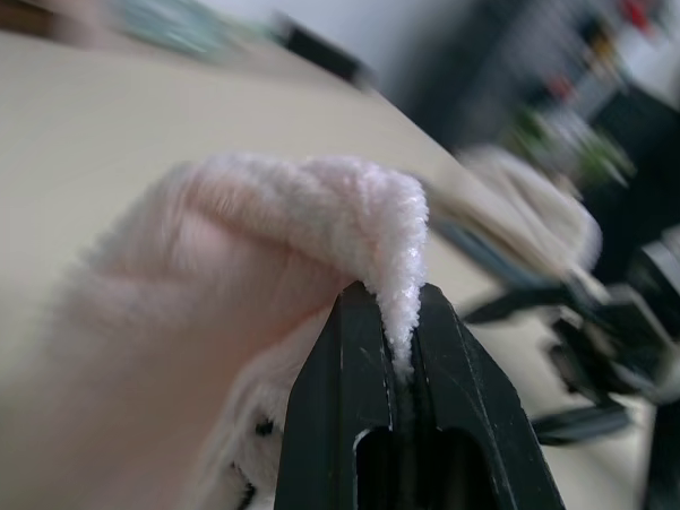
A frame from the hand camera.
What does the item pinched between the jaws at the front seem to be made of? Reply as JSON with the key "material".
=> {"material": "fluffy, terry-like fabric"}
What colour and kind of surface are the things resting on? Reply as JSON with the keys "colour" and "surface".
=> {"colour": "cream", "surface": "flat tabletop"}
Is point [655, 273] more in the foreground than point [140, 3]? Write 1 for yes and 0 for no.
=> 1
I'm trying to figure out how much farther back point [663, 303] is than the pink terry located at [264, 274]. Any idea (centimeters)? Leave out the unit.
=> 13.9
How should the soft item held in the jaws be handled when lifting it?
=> Keep a firm grip on the pinched fold and lift slowly so the fabric doesn't slip out or snag.
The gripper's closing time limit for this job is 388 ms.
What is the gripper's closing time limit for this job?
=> The gripper's closing time limit is 388 ms.
